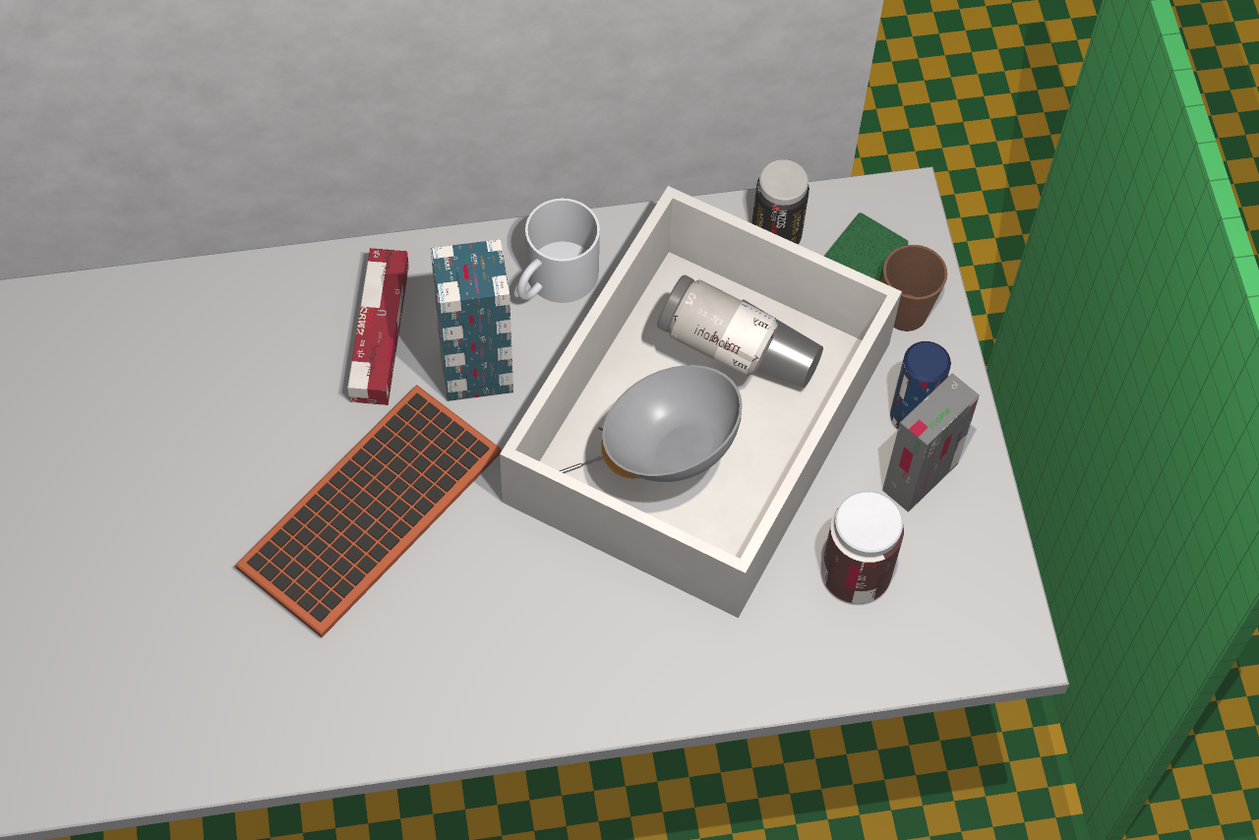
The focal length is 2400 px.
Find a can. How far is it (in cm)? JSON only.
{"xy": [919, 377], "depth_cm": 266.7}
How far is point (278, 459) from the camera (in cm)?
274.8
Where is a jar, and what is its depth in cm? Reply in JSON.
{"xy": [717, 325], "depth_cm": 268.7}
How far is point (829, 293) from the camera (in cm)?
278.8
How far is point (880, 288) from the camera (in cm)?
273.5
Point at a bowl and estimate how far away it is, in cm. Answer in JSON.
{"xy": [673, 423], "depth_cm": 269.1}
